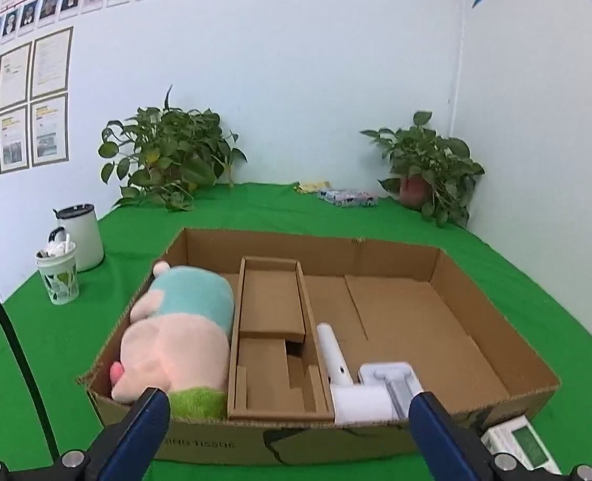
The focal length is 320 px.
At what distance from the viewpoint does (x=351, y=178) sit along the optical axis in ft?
4.55

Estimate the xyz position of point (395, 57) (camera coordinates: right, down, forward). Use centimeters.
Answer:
(42.4, -81.3, 119.7)

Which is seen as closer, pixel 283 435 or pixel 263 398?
pixel 283 435

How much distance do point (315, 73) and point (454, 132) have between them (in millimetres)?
639

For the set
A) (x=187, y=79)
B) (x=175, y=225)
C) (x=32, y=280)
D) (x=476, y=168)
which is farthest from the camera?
(x=187, y=79)

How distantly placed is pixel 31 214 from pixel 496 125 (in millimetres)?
2164

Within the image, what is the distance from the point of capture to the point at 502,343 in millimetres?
353

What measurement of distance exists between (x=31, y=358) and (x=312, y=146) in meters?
1.24

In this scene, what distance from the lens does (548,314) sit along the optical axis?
0.56 meters

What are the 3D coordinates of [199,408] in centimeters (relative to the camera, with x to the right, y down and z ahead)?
(-7.1, 11.9, 20.4)

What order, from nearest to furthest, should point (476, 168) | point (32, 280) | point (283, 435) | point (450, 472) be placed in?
point (450, 472) < point (283, 435) < point (32, 280) < point (476, 168)

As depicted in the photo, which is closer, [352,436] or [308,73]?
[352,436]

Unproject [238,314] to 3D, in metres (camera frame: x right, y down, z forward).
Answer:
(-0.060, 0.076, 0.323)

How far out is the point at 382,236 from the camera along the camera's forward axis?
2.823 feet

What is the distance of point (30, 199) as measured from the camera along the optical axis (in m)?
1.29

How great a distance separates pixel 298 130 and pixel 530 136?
889mm

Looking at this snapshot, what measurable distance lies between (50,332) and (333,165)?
1219 mm

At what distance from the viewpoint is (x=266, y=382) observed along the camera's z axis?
0.901 ft

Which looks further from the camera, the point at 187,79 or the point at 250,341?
the point at 187,79

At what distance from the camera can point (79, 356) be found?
1.034 ft

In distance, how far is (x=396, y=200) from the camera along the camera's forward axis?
135.6cm

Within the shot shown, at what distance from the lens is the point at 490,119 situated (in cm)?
99.0

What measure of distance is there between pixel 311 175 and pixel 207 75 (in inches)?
24.82
